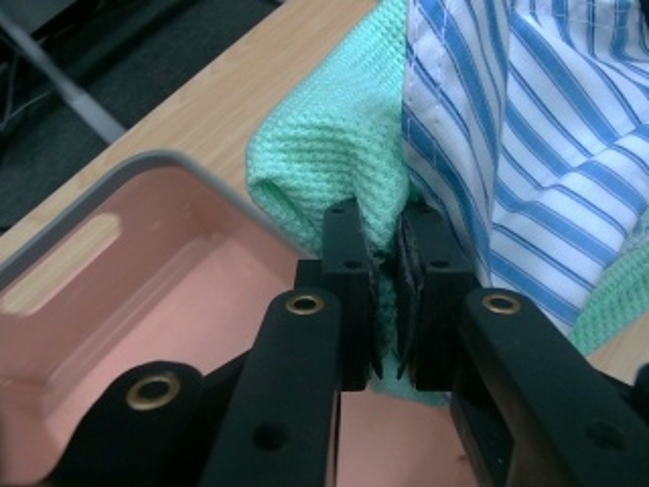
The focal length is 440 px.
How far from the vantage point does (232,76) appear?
17.24 inches

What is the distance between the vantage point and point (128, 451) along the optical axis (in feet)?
0.16

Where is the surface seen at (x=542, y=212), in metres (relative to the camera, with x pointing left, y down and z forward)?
(-0.051, -0.007, 0.099)

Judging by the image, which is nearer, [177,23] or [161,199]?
[161,199]

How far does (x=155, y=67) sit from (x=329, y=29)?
136.7 centimetres

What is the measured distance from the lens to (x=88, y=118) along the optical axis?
150.6 centimetres

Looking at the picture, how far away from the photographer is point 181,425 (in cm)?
5.5

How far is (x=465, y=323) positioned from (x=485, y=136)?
50mm

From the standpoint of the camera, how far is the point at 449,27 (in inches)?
3.51

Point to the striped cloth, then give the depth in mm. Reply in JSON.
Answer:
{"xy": [568, 132], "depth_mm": 110}

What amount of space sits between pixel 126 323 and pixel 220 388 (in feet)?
0.94

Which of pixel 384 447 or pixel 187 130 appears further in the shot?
pixel 187 130

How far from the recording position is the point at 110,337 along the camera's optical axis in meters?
0.32

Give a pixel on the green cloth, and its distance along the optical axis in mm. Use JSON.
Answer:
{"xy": [331, 143], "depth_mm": 104}

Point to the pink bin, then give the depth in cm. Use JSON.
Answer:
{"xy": [149, 295], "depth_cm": 32.9}

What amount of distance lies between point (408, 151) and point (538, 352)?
55 millimetres

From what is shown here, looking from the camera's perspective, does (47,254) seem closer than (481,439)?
No

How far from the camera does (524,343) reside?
6.1cm

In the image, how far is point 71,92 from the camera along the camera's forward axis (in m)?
1.56

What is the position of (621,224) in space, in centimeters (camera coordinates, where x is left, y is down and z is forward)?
(-6.8, -0.4, 9.7)
